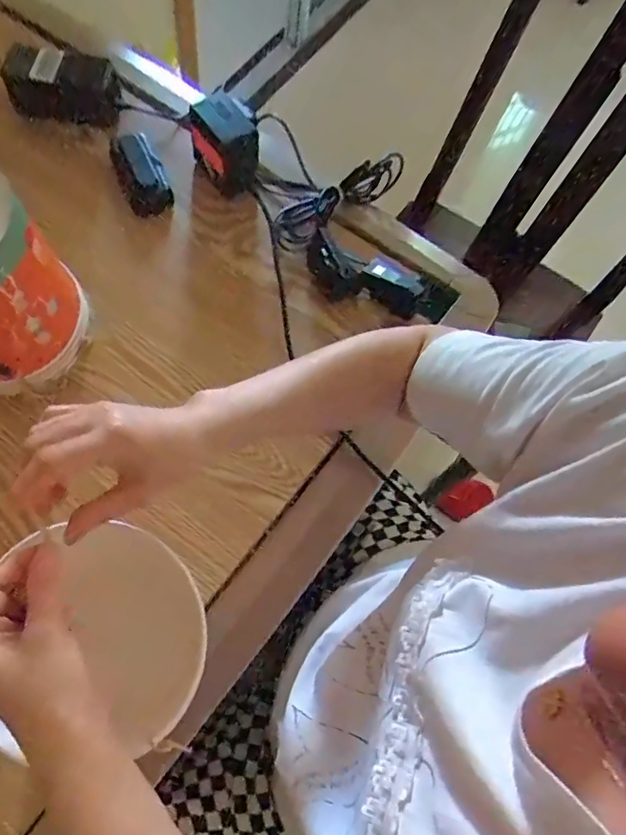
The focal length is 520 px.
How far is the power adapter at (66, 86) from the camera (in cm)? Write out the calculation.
Opposite edges: (0, 75), (119, 93)
Actual size ~ 14.9 cm
Apparent size = sqrt((119 - 0)**2 + (93 - 75)**2) = 120 px
Distance = focal length * actual size / apparent size = 520 * 14.9 / 120 = 64.6 cm
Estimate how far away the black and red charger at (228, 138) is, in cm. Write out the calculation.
Opposite edges: (218, 91), (234, 197)
Actual size ~ 12.2 cm
Apparent size = sqrt((234 - 218)**2 + (197 - 91)**2) = 107 px
Distance = focal length * actual size / apparent size = 520 * 12.2 / 107 = 59.3 cm
